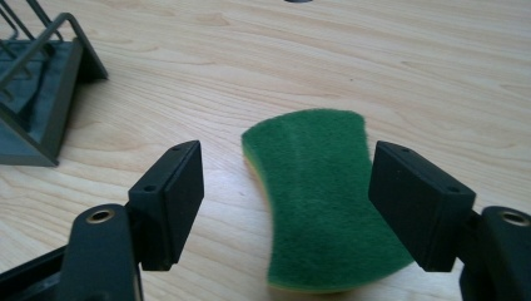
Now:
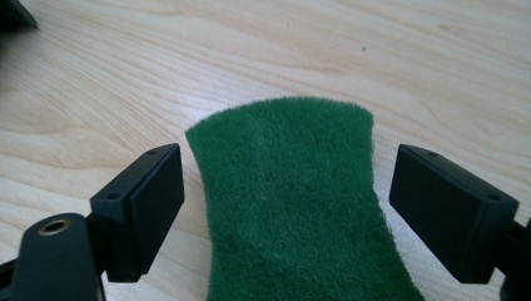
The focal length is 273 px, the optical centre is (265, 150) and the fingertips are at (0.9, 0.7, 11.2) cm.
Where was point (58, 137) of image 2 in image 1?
[136, 152]
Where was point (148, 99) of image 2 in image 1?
[200, 122]
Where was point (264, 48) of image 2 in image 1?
[280, 83]
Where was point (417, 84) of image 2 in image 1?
[391, 101]
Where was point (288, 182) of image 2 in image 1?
[315, 159]
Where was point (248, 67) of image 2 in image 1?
[270, 96]
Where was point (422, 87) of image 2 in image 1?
[395, 102]
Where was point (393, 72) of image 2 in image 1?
[374, 94]
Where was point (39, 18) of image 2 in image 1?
[108, 72]
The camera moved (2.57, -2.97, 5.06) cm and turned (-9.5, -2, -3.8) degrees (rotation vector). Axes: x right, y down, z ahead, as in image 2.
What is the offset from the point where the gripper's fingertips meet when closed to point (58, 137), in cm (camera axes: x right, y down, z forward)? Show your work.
Same point in image 1: (136, 152)
Lens distortion: small
Corrected for the turn = (136, 152) rotated by (9.5, 2, 3.8) degrees = (147, 98)
Disparity in x = 147 - 58 = 89 px
Pixels from centre = 147 - 265 = -118 px
Depth = (focal length · move right - pixels from centre · move ahead) / disparity = (273 · 2.57 - (-118) · 5.06) / 89 = (701.61 - (-597.08)) / 89 = 1298.69 / 89 = 14.6 cm
Right of the camera = (x - centre x) · depth / focal length = (58 - 265) · 14.6 / 273 = -11.1 cm
Down from the camera = (y - centre y) · depth / focal length = (137 - 150) · 14.6 / 273 = -0.7 cm
Offset = (right, down, depth) - fingertips = (-11.1, -0.7, 14.6) - (0.9, 0.7, 11.2) = (-12.0, -1.4, 3.4) cm
Would closing now pinch that exact spot? no
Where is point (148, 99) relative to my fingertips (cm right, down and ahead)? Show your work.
Same point in image 1: (200, 122)
Lens distortion: small
Corrected for the turn = (200, 122) rotated by (9.5, 2, 3.8) degrees = (212, 71)
Disparity in x = 212 - 148 = 64 px
Pixels from centre = 212 - 265 = -53 px
Depth = (focal length · move right - pixels from centre · move ahead) / disparity = (273 · 2.57 - (-53) · 5.06) / 64 = (701.61 - (-268.18)) / 64 = 969.79 / 64 = 15.2 cm
Right of the camera = (x - centre x) · depth / focal length = (148 - 265) · 15.2 / 273 = -6.5 cm
Down from the camera = (y - centre y) · depth / focal length = (99 - 150) · 15.2 / 273 = -2.8 cm
Offset = (right, down, depth) - fingertips = (-6.5, -2.8, 15.2) - (0.9, 0.7, 11.2) = (-7.4, -3.5, 4.0) cm
Would closing now pinch that exact spot? no
